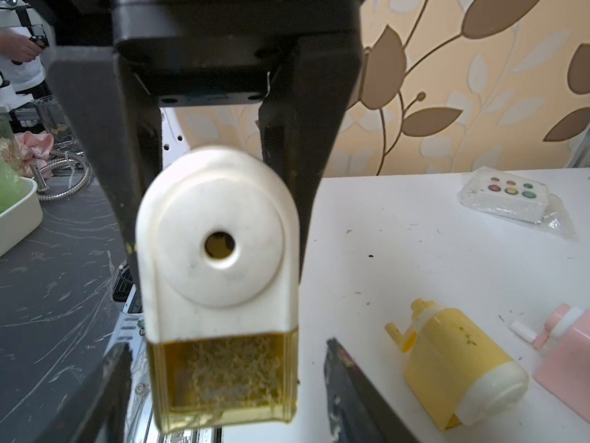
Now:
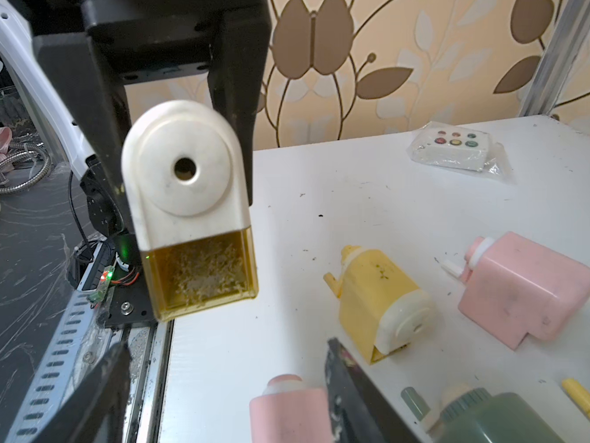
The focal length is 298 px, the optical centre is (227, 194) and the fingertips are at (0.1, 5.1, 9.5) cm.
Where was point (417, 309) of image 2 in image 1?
[512, 384]
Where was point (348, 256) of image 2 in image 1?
[422, 312]
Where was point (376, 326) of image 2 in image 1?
[460, 395]
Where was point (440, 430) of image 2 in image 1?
out of view
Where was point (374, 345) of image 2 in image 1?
[453, 413]
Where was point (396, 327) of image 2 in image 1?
[488, 400]
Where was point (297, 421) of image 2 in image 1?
out of view
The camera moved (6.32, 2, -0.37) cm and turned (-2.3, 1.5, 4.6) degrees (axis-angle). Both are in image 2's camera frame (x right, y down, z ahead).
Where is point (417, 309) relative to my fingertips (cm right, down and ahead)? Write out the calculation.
Same point in image 1: (512, 384)
Lens distortion: small
Without the rotation = (512, 384) rotated by (2.3, -1.5, -4.6) degrees = (504, 341)
Shift in x = 504 - 417 = 87 px
Pixels from centre = 504 - 227 = 277 px
Depth = (focal length * move right - pixels from centre * move ahead) / shift = (298 * 6.32 - 277 * (-0.37)) / 87 = (1883.36 - (-102.49)) / 87 = 1985.85 / 87 = 22.8 cm
Right of the camera: about 14.5 cm
Down from the camera: about 8.2 cm
From the fingertips = (right, down, depth) - fingertips = (14.5, 8.2, 22.8) - (0.1, 5.1, 9.5) = (14.4, 3.1, 13.3) cm
Between the fingers? no
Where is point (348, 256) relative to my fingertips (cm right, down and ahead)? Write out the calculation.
Same point in image 1: (422, 312)
Lens distortion: small
Without the rotation = (422, 312) rotated by (2.3, -1.5, -4.6) degrees = (417, 281)
Shift in x = 417 - 348 = 69 px
Pixels from centre = 417 - 227 = 190 px
Depth = (focal length * move right - pixels from centre * move ahead) / shift = (298 * 6.32 - 190 * (-0.37)) / 69 = (1883.36 - (-70.3)) / 69 = 1953.66 / 69 = 28.3 cm
Right of the camera: about 11.5 cm
Down from the camera: about 5.5 cm
From the fingertips = (right, down, depth) - fingertips = (11.5, 5.5, 28.3) - (0.1, 5.1, 9.5) = (11.4, 0.4, 18.8) cm
Between the fingers? no
